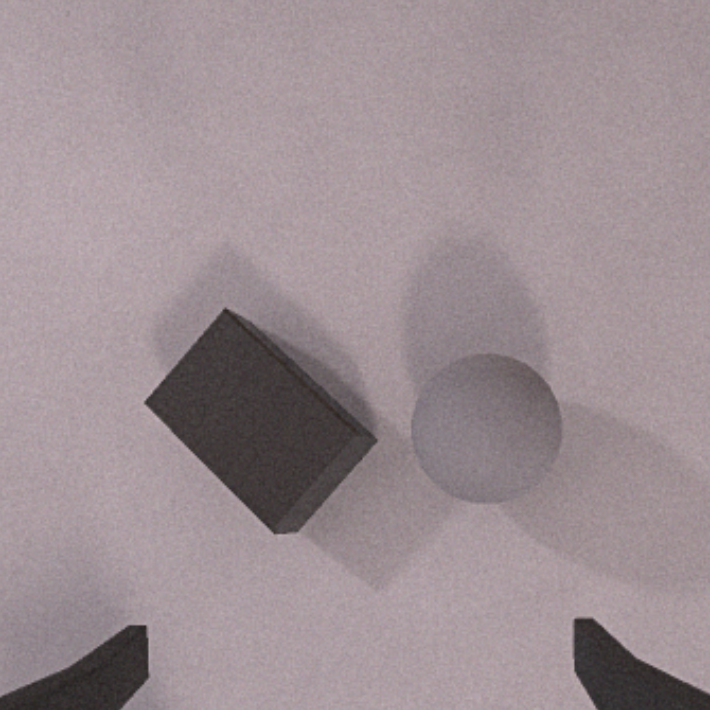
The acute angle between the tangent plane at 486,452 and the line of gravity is 67 deg.
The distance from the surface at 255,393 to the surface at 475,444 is 7 centimeters.
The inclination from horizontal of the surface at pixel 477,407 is 10 deg.
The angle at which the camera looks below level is 71 deg.
